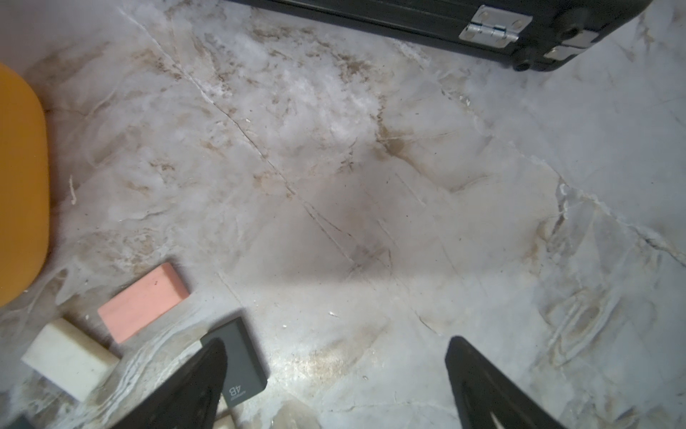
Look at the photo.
(1) Scanning the image from right to left, is the white eraser seen at (72,361) passed before the dark grey rectangular eraser seen at (246,379)?
[a] no
[b] yes
Solution: [a] no
(2) After giving the photo a quarter turn to the right, is the gripper below or above the dark grey rectangular eraser seen at (246,379)?
[a] above
[b] below
Solution: [b] below
(3) Ranking the objects by how close they appear to the image's bottom edge, closest first, does the dark grey rectangular eraser seen at (246,379) rank above the pink eraser seen at (148,298)?
[a] no
[b] yes
Solution: [b] yes
(4) If this photo were printed as a transparency, would the white eraser seen at (72,361) appear on the right or left when viewed face-down?
[a] left
[b] right
Solution: [b] right
